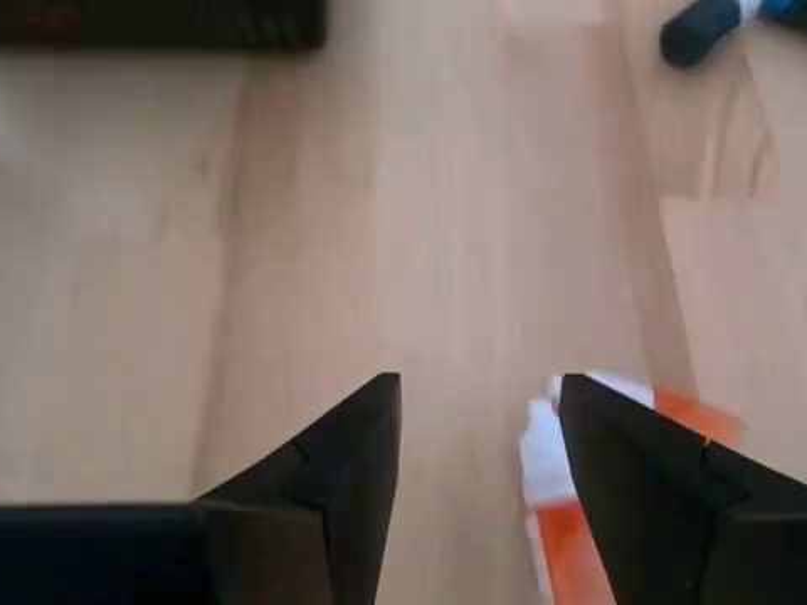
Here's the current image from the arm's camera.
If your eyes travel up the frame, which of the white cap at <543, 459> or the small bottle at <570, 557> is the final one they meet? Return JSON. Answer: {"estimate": "the white cap"}
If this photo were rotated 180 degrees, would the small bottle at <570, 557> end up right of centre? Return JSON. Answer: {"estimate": "no"}
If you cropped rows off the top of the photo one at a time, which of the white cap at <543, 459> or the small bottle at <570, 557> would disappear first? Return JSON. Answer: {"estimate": "the white cap"}
